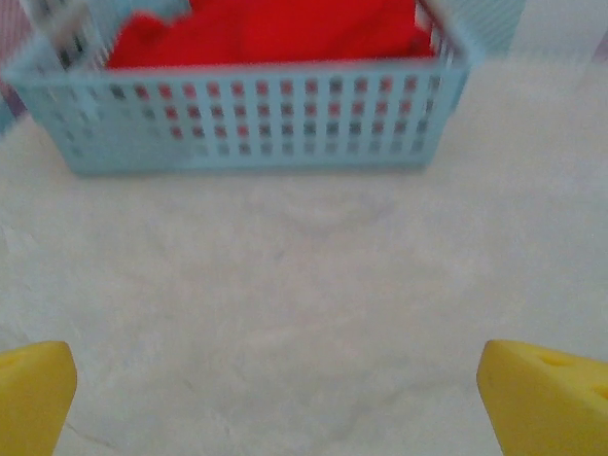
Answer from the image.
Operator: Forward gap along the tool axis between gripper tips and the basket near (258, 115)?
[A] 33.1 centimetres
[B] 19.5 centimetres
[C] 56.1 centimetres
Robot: B
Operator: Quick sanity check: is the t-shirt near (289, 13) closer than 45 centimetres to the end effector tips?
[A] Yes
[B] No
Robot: A
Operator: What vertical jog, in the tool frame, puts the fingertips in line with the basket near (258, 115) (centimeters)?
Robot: Up: 1.2 centimetres
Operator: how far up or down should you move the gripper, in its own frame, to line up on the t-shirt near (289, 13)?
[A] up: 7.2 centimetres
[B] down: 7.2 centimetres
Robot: A
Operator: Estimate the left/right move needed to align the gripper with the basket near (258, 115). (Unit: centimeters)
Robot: Left: 0.9 centimetres
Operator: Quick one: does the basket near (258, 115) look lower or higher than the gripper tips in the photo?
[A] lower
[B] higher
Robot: B
